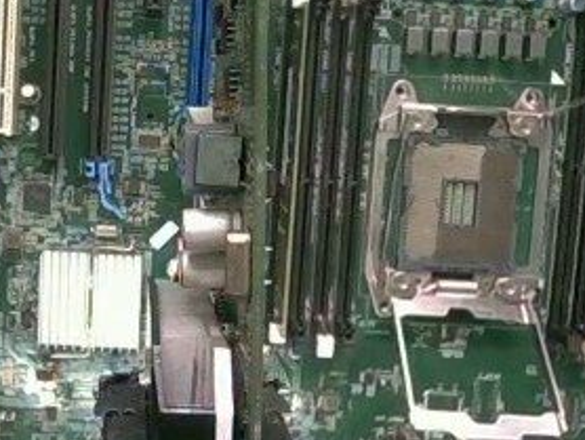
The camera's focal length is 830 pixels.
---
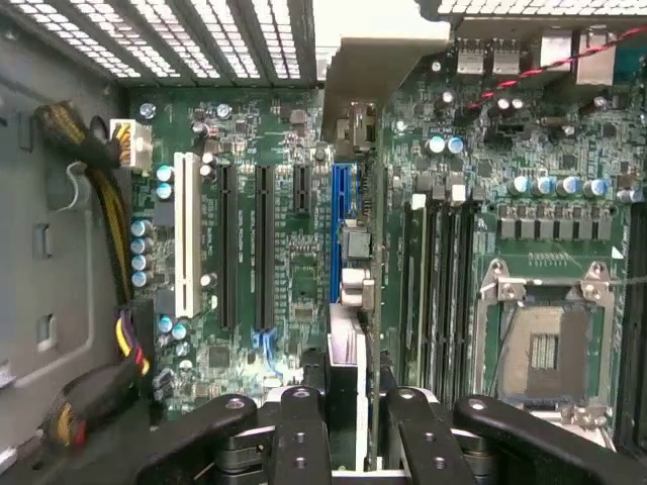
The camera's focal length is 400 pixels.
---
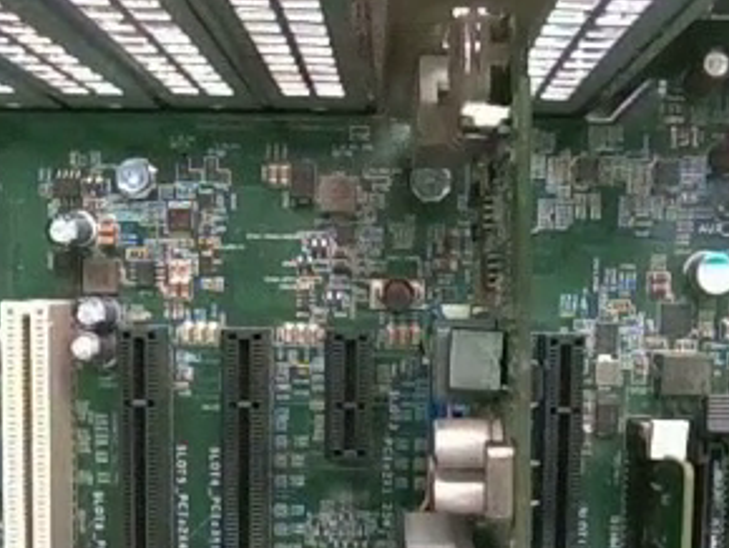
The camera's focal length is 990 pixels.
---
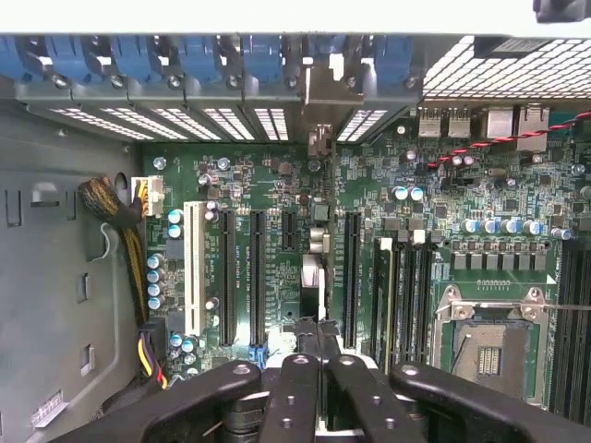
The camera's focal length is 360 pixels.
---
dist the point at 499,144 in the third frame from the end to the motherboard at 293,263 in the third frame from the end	13 cm
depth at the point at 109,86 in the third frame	18 cm
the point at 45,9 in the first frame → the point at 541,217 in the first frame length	23 cm
